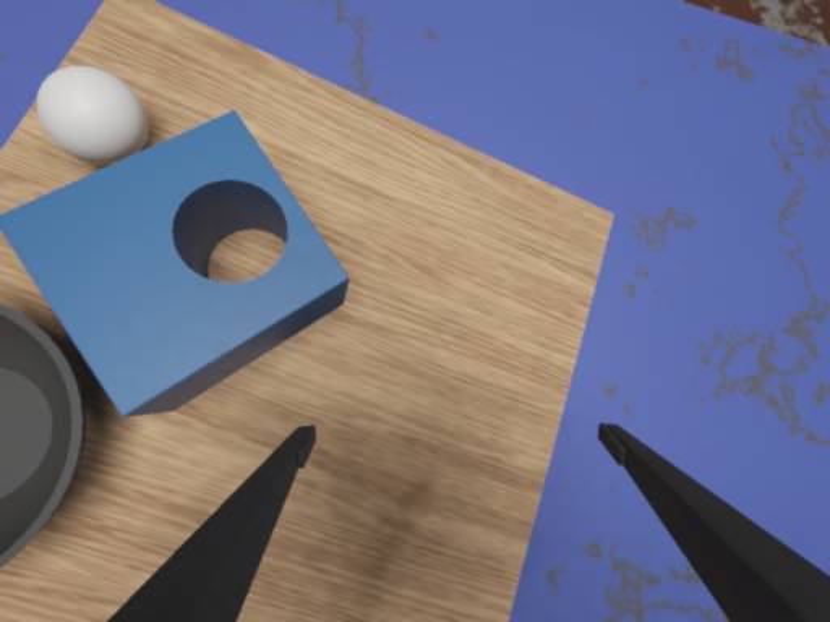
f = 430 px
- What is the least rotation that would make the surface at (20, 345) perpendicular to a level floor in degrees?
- Roughly 40°.
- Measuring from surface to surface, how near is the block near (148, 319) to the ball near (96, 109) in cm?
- Roughly 2.5 cm.
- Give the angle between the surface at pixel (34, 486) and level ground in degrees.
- Roughly 44°.
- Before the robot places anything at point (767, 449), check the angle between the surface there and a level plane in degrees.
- Roughly 0°.
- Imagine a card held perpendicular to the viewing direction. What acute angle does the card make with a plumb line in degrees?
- Roughly 74°.
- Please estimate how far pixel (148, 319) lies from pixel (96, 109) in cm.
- Roughly 9.6 cm.
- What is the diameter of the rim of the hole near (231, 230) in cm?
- Roughly 4.1 cm.
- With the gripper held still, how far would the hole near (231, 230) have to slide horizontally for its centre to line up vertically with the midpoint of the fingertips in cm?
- Roughly 10.5 cm.
